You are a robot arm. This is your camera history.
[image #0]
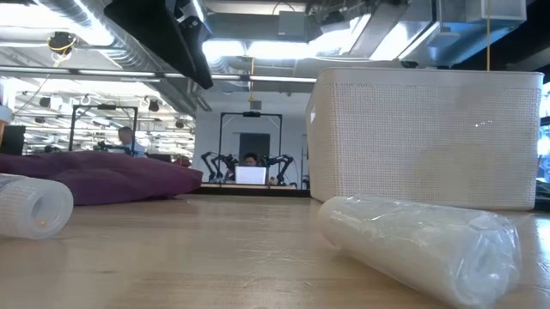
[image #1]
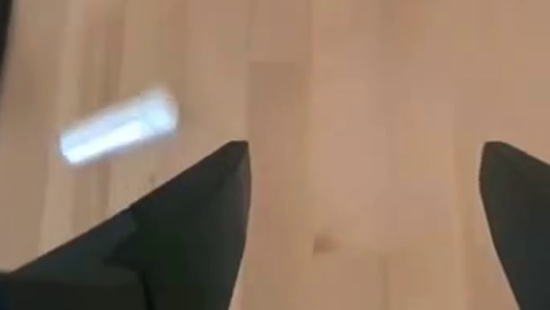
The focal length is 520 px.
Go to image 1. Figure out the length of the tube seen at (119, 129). Probably 0.081 meters.
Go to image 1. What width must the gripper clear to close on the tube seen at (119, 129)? roughly 0.031 meters
